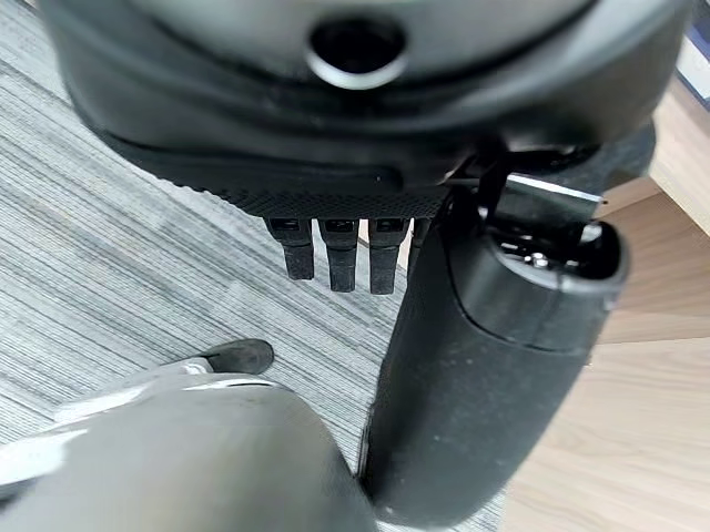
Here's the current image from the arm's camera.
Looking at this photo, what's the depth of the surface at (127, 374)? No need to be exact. 51 cm
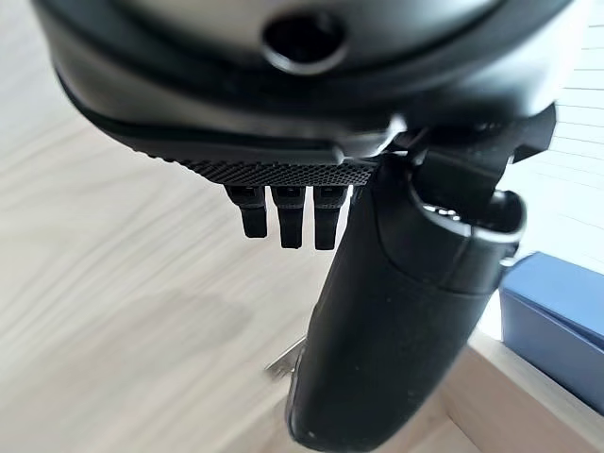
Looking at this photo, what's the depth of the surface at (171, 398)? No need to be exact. 24 cm
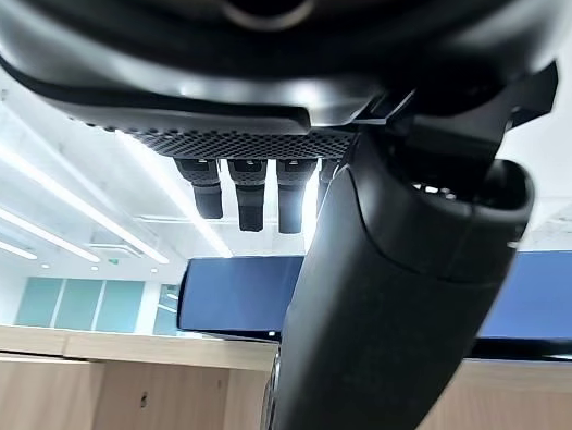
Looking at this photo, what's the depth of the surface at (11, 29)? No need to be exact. 5 cm
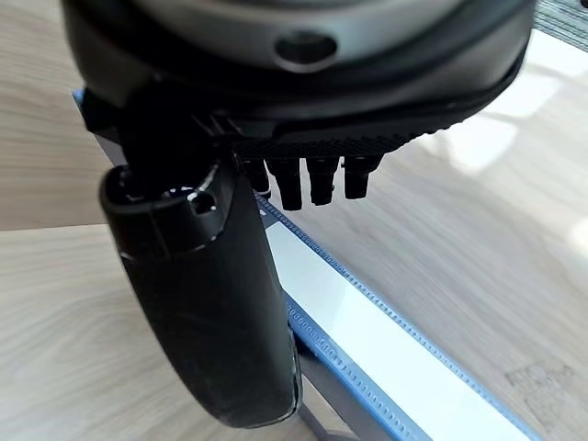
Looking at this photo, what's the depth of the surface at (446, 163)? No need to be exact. 21 cm
